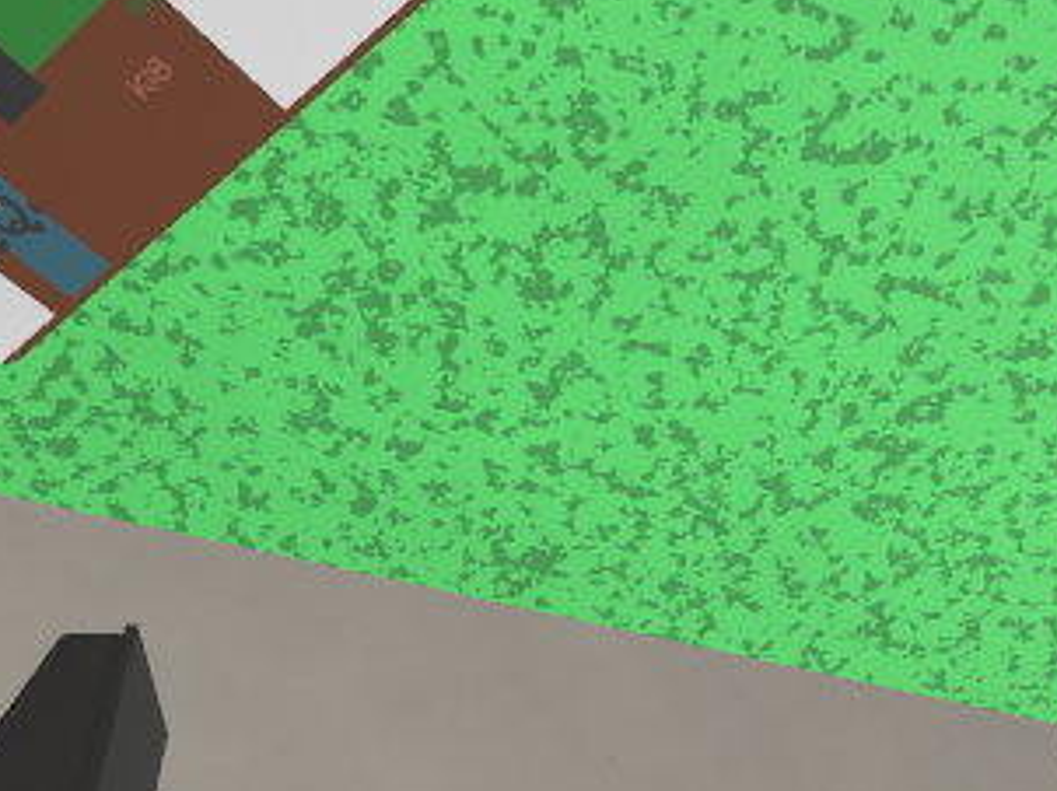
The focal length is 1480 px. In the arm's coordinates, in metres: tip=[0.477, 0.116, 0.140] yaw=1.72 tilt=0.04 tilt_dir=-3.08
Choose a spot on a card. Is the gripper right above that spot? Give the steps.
Card: at (29, 54)
Where the gripper would land: (596, 312)
Offset right in the picture ≈ -0.066 m
Offset up in the picture ≈ 0.035 m
Picture right, in the arm's axes = (cos(yaw), sin(yaw)) = (cos(1.72), sin(1.72)) = (-0.149, 0.989)
Picture up, in the arm's axes = (-sin(yaw), cos(yaw)) = (-0.989, -0.149)
Move = offset right × picture right + offset up × picture up = -0.066 × (-0.149, 0.989) + 0.035 × (-0.989, -0.149) = (-0.025, -0.070) m
Goal = tip + move = (0.477, 0.116) + (-0.025, -0.070) = (0.452, 0.046) m
Distance to move = √((-0.025)² + (-0.070)²) = 0.074 m
Lined up (within 0.02 m)? 0.074 ≥ 0.02, so no
